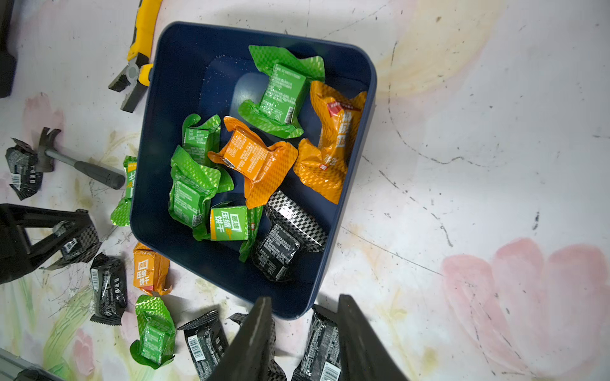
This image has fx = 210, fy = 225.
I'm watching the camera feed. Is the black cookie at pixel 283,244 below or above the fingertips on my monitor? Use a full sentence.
The black cookie at pixel 283,244 appears above the fingertips in the picture.

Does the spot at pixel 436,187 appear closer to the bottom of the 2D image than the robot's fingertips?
No.

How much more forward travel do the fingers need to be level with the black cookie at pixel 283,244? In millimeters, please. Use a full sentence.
Counting only the direction the gripper points, the black cookie at pixel 283,244 is ahead of the jaw tips by 90 millimeters.

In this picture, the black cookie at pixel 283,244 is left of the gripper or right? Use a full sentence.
Horizontally, the black cookie at pixel 283,244 is offset from the gripper to the left.

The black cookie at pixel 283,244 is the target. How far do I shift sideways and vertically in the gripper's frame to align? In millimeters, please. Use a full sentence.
Aligning the claw with the black cookie at pixel 283,244 in the gripper's own frame takes 18 millimeters to the left and 43 millimeters down.

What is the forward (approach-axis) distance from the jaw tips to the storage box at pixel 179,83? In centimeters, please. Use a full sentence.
In the pointing direction, the distance still to close between the jaws and the storage box at pixel 179,83 is 16 centimeters.

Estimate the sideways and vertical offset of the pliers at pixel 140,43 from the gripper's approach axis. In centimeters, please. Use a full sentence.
The alignment correction needed for the pliers at pixel 140,43 in the gripper's own frame is 19 centimeters to the left and 12 centimeters up.

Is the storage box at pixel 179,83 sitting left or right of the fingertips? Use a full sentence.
Compared with the jaws, the storage box at pixel 179,83 is off to the left.

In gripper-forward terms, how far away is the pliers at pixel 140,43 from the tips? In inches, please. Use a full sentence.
The along-axis distance from the fingertips to the pliers at pixel 140,43 works out to 9 inches.

